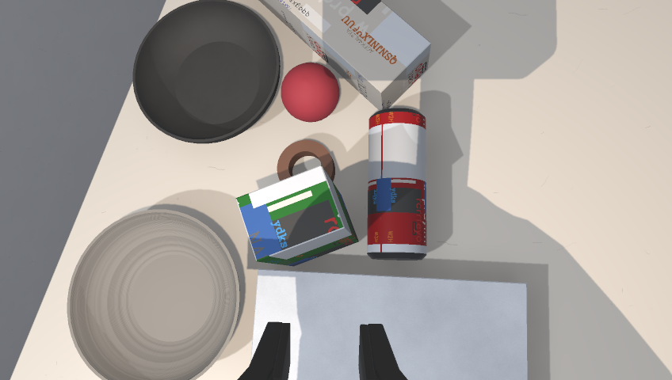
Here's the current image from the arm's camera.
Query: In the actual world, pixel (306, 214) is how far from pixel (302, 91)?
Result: 148 mm
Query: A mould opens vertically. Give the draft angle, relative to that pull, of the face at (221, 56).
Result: 90°
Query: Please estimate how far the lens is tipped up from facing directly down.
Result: 12°
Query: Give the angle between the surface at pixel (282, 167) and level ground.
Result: 0°
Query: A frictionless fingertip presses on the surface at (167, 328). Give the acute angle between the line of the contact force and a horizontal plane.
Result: 90°
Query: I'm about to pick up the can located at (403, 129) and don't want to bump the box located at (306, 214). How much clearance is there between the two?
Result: 9 mm
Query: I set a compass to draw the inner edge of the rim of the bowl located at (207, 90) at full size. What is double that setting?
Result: 143 mm
